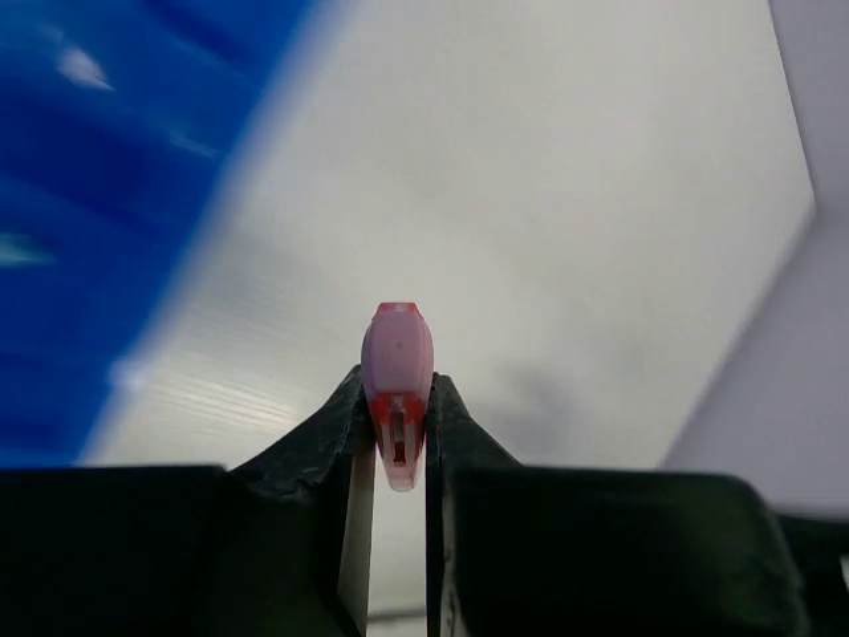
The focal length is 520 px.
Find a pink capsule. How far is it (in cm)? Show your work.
Location: (398, 361)
Edges: (366, 397), (427, 397)
Apparent span = 427 - 366 = 61 px
Physical span ~ 1.2 cm
Distance = focal length * physical span / apparent span = 520 * 1.2 / 61 = 10.2 cm
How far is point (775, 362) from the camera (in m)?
0.802
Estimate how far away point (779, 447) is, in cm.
76.3
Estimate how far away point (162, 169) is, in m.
0.240
